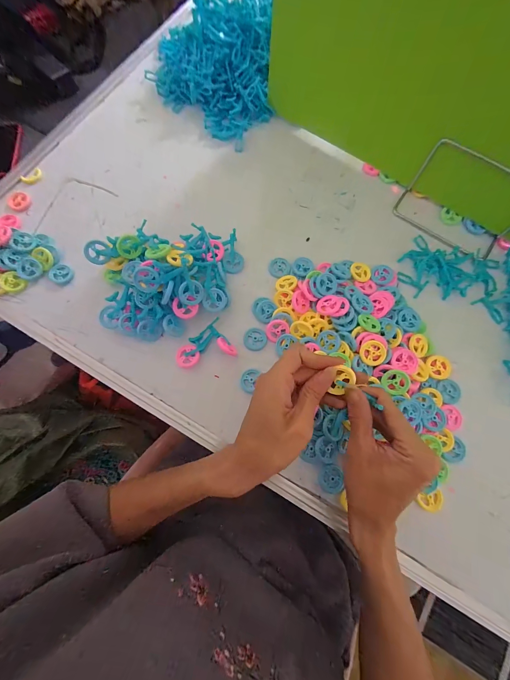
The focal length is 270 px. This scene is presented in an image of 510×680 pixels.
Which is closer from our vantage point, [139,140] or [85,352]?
[85,352]

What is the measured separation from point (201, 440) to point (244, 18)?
0.61 meters

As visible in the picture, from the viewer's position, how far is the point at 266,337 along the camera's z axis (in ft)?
1.15

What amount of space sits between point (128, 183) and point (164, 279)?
8.59 inches

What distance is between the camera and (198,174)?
16.48 inches

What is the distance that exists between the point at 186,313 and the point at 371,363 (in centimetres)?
23.1

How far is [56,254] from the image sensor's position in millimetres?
374

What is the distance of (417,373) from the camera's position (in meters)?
0.33

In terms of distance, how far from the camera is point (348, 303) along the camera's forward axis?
13.23 inches

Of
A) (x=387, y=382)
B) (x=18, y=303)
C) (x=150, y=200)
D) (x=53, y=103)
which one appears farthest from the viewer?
(x=53, y=103)

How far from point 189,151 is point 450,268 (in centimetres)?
42.8

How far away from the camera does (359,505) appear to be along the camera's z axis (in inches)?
9.18

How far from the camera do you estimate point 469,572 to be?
0.993ft

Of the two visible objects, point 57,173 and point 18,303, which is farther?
point 57,173

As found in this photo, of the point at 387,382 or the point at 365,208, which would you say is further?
the point at 365,208

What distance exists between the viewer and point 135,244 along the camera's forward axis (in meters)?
0.35

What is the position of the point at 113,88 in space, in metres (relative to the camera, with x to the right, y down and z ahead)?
(-0.238, -0.424, 0.454)

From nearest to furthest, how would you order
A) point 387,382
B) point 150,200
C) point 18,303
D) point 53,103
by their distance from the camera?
point 387,382
point 18,303
point 150,200
point 53,103

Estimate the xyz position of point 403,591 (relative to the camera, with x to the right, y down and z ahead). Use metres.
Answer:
(0.140, 0.238, 0.255)

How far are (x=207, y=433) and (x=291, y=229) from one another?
30.5cm

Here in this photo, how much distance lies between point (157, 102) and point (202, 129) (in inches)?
3.95

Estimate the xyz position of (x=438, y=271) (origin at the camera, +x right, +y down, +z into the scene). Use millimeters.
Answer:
(254, -95, 374)

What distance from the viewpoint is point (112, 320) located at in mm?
334
